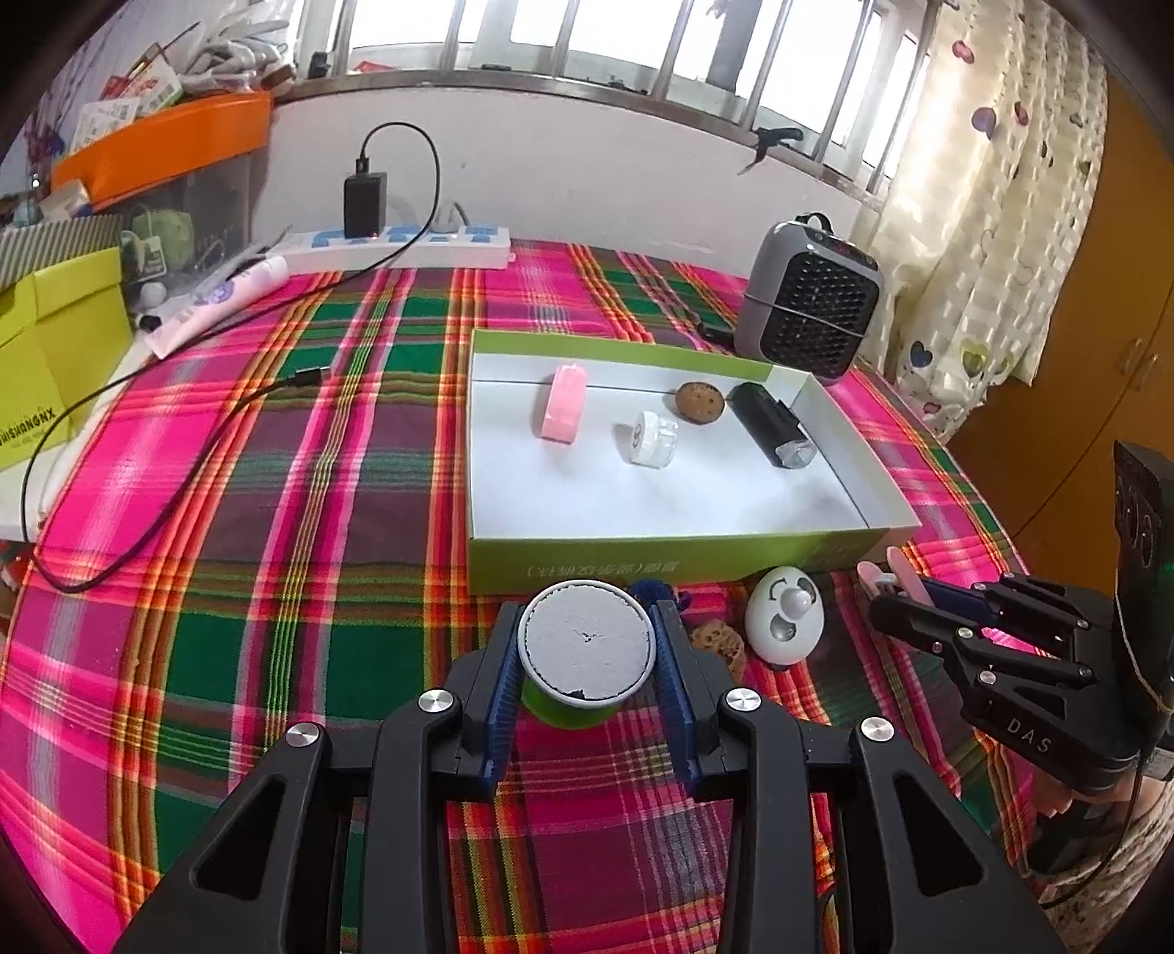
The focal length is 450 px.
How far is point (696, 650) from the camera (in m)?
0.095
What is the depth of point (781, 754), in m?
0.061
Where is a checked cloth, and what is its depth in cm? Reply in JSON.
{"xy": [294, 456], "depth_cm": 19.5}
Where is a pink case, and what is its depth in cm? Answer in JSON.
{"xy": [563, 404], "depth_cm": 22.3}
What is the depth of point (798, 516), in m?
0.239
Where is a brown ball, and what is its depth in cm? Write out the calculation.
Location: (699, 402)
Endpoints: (674, 394), (723, 411)
Size in the image = sqrt((723 - 674)^2 + (411 - 394)^2) = 52 px
Physical size: about 3.1 cm
Distance from the camera = focal length * physical size / size in the image = 450 * 3.1 / 52 = 26.8 cm
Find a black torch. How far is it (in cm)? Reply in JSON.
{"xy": [773, 426], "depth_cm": 26.5}
